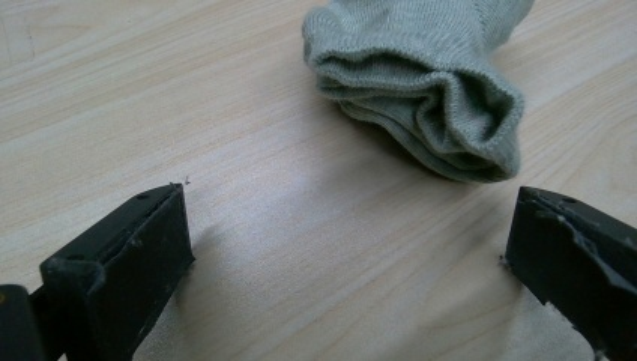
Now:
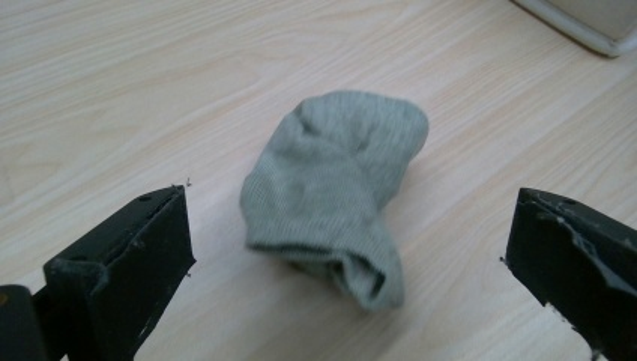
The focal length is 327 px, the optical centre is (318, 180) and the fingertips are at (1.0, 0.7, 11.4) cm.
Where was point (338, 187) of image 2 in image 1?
[437, 4]
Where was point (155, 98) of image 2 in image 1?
out of view
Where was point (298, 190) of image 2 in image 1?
[379, 13]
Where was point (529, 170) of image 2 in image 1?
out of view
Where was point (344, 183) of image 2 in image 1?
[444, 1]
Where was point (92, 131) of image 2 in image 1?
out of view
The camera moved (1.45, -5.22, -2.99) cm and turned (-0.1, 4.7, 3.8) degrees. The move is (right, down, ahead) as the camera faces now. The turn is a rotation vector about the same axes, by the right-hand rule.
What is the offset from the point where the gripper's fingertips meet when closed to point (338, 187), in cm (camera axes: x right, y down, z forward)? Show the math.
Match in image 1: (437, 4)
Lens distortion: small
Corrected for the turn = (437, 4) rotated by (0.1, -4.7, -3.8) degrees = (396, 1)
Disparity in y = 1 - 187 = -186 px
Pixels from centre = 1 - 180 = -179 px
Depth = (focal length * move down - pixels from centre * move ahead) / disparity = (327 * (-5.22) - (-179) * (-2.99)) / (-186) = (-1706.94 - 535.21) / (-186) = -2242.15 / (-186) = 12.1 cm
Right of the camera = (x - centre x) * depth / focal length = (338 - 318) * 12.1 / 327 = 0.7 cm
Down from the camera = (y - centre y) * depth / focal length = (187 - 180) * 12.1 / 327 = 0.3 cm
Offset = (right, down, depth) - fingertips = (0.7, 0.3, 12.1) - (1.0, 0.7, 11.4) = (-0.3, -0.4, 0.7) cm
Between the fingers? maybe
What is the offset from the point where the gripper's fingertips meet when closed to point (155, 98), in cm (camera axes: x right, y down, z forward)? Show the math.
Match in image 1: out of view, so can't triangulate
Depth by eye: about 18.7 cm
Right of the camera = (x - centre x) * depth / focal length = (155 - 318) * 18.7 / 327 = -9.3 cm
Down from the camera = (y - centre y) * depth / focal length = (98 - 180) * 18.7 / 327 = -4.7 cm
Offset = (right, down, depth) - fingertips = (-9.3, -4.7, 18.7) - (1.0, 0.7, 11.4) = (-10.3, -5.4, 7.3) cm
Between the fingers? no
